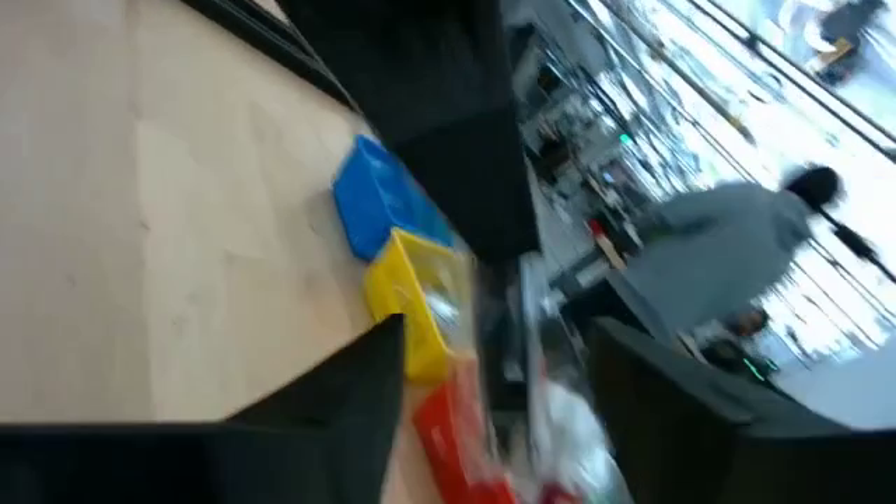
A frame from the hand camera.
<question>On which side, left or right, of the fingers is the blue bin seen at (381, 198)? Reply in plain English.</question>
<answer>Compared with the jaws, the blue bin is off to the left.</answer>
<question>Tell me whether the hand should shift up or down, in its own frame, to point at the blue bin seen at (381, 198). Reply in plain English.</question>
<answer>In the gripper's own frame, pointing straight at the blue bin seen at (381, 198) requires the gripper to move down.</answer>
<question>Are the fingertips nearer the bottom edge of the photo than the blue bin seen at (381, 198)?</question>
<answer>Yes.</answer>
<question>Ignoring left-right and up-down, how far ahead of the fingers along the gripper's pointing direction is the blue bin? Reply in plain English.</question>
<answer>The fingertips would draw level with the blue bin after a forward move of 10.7 inches.</answer>
